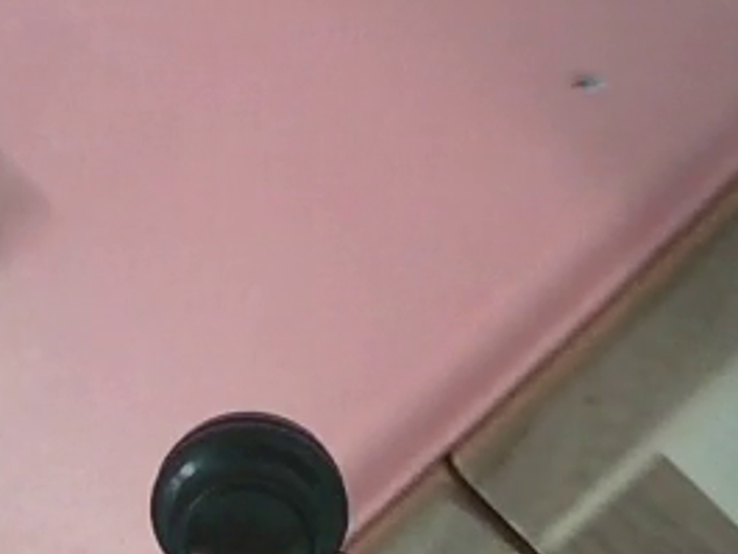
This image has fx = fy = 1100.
Where along the depth axis is point column 363, row 321, counting from the camera in centimetres? Leave out the unit.
=> 21.6
Tell me how far into the scene point column 176, row 218 sits, measured from the camera. Use centimetres. Leave out the unit.
=> 21.4
which is deeper point column 207, row 494 or point column 76, row 405
=> point column 76, row 405
Tell me the distance from the viewpoint to point column 229, row 70. Use centimetres. Leave out the unit.
=> 21.0
Work out how far point column 700, row 290 is from the camera's viewpoint. Use centimetres. Leave out the unit.
=> 19.4
